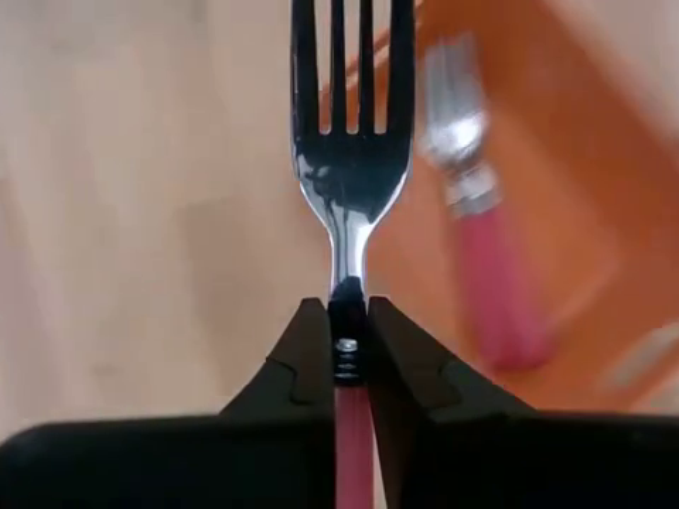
How far away from the viewer does the spot at pixel (37, 113) sit?
A: 259 millimetres
B: 520 millimetres
A
Checking: how far is the spot at pixel (289, 341) from the spot at pixel (487, 160)?
A: 245 millimetres
B: 159 millimetres
A
the camera and the spot at pixel (289, 341) less than 40 millimetres apart?
A: Yes
B: No
B
depth check: the spot at pixel (487, 160) vs the spot at pixel (658, 351), which is farther
A: the spot at pixel (658, 351)
B: the spot at pixel (487, 160)
B
How far away does the spot at pixel (419, 289) sit from the point where this was shot?
A: 547 millimetres
B: 285 millimetres
B
Let me know the depth of the spot at pixel (95, 310).
A: 160 millimetres
B: 438 millimetres
C: 723 millimetres
D: 265 millimetres
D
Report the depth value at the spot at pixel (118, 58).
A: 124 millimetres
B: 265 millimetres
B
